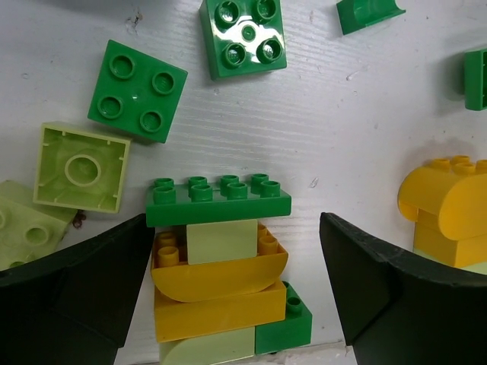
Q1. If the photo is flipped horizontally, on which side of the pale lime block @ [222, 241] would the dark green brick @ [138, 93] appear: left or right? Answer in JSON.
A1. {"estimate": "right"}

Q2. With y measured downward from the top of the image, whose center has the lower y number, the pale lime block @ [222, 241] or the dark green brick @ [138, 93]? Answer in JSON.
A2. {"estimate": "the dark green brick"}

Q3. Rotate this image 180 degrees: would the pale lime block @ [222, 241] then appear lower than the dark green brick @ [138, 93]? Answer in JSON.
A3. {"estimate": "no"}

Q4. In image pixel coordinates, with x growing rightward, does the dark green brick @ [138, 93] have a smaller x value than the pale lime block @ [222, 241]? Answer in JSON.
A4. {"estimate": "yes"}

